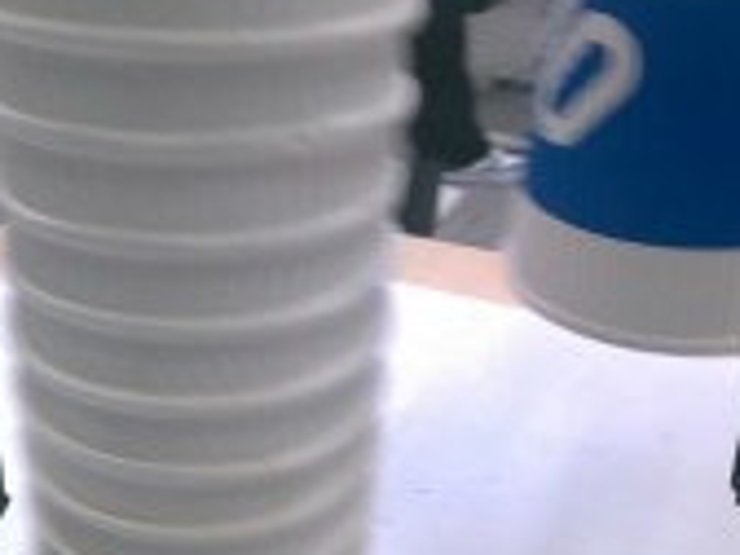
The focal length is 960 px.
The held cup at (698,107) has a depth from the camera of 191 millimetres.
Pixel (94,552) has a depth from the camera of 183 millimetres.
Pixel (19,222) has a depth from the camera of 161 millimetres.
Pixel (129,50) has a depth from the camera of 139 millimetres.
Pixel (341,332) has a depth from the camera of 173 millimetres.
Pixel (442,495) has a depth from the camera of 421 millimetres.
